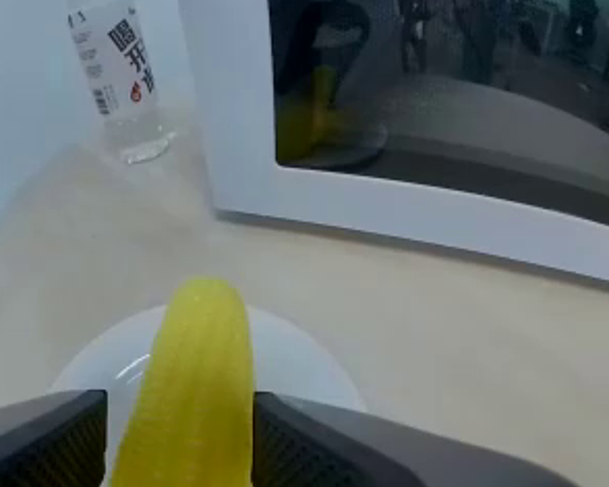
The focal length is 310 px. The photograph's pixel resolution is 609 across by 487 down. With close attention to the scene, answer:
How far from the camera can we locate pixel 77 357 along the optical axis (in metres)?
0.13

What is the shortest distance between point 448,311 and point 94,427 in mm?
187

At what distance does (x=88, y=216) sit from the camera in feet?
0.73

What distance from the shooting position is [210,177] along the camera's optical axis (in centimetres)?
19.7

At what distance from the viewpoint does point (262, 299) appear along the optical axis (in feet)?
0.60

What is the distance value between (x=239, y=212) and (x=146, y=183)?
0.334 feet

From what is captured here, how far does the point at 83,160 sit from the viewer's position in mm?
288

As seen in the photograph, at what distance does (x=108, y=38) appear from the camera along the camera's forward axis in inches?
7.71

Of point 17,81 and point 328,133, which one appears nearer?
point 328,133

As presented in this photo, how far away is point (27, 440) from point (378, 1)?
19.1cm

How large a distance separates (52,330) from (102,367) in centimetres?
5.7

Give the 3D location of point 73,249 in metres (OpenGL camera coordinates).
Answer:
(-0.173, -0.005, -0.194)

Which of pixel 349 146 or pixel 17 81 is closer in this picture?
pixel 349 146

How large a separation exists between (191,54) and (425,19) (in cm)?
11.2

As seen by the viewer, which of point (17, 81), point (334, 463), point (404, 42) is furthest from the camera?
point (17, 81)

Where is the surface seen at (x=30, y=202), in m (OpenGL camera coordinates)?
(-0.271, 0.045, -0.231)

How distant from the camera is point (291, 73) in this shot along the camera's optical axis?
0.481 feet

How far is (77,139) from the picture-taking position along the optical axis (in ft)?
1.07

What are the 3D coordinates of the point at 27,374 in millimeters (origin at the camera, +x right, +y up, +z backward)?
(-152, -80, -124)

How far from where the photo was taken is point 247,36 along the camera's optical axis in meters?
0.13

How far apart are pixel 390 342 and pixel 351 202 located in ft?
0.27

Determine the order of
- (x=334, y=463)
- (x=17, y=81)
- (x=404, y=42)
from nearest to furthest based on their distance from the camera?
(x=334, y=463) < (x=404, y=42) < (x=17, y=81)

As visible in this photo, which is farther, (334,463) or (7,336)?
(7,336)
